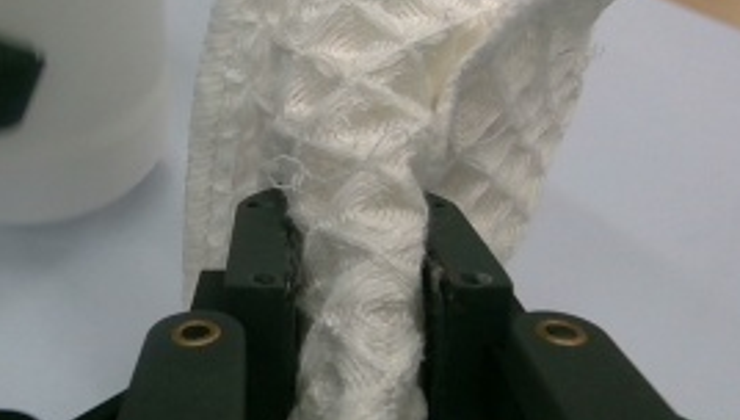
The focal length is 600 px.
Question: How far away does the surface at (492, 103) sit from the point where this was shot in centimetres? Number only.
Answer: 11.3

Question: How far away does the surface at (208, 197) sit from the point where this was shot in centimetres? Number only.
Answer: 13.4

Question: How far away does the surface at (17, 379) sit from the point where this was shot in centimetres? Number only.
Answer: 16.3

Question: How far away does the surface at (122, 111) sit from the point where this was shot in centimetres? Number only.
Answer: 17.1

